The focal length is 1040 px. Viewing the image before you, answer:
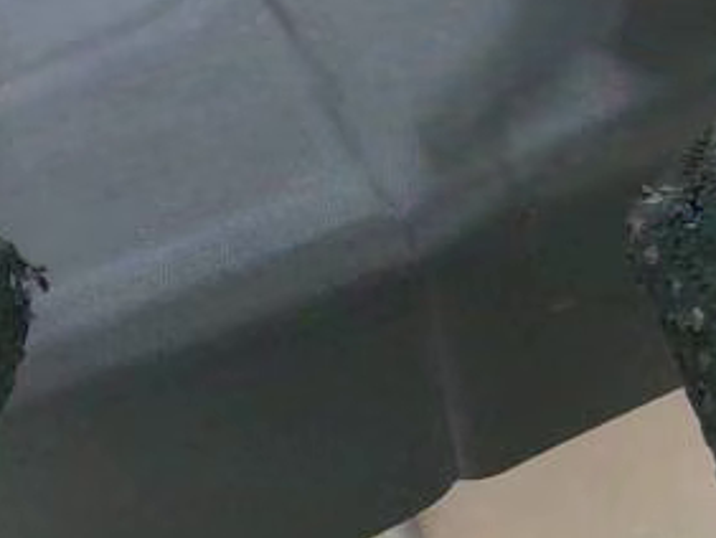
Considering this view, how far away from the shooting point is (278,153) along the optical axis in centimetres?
19.6

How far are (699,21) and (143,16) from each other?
4.48 inches

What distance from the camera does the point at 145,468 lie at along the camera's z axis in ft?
0.646

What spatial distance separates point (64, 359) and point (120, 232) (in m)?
0.026

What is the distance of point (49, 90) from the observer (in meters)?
0.211

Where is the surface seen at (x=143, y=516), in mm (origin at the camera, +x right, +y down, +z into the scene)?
(-43, 49, 206)

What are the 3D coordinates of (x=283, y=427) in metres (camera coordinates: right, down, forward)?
(-0.015, 0.031, 0.205)

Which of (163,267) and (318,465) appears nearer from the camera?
(163,267)

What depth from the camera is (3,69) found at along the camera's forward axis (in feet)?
0.706

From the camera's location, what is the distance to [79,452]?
187mm

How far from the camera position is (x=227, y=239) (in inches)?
7.42

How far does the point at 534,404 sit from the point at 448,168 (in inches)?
2.65

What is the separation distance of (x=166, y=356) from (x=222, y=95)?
0.182 ft

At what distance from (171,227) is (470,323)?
0.061 m

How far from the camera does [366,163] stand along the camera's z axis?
19.3 cm

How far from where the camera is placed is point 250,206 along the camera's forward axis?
0.191 m

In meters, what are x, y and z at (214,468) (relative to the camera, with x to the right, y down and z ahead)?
(-0.028, 0.039, 0.205)

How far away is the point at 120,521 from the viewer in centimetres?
20.4

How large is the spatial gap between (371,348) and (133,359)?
4.6 cm
